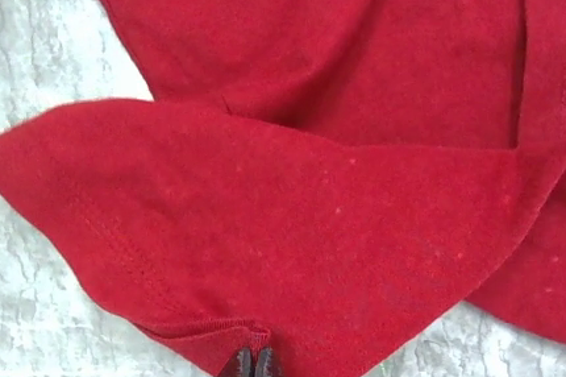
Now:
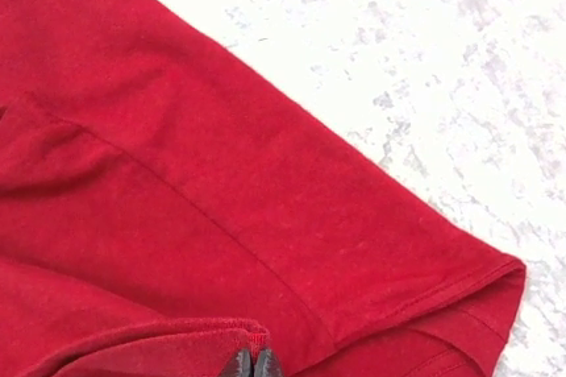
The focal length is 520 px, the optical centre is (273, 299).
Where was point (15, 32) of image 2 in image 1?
out of view
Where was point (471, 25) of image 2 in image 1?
out of view
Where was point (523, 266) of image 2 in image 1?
out of view
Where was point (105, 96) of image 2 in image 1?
out of view
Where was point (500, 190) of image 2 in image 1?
out of view
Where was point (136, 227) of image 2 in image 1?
out of view
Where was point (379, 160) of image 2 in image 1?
out of view
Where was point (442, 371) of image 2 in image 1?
out of view
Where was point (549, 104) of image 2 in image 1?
out of view
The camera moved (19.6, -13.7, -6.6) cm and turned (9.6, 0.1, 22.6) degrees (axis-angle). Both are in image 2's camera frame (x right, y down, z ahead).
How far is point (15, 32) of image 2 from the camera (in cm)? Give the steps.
In image 1: out of view, so can't triangulate
Depth ≈ 29.4 cm
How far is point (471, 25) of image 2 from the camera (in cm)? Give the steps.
In image 1: out of view, so can't triangulate
Depth ≈ 29.2 cm
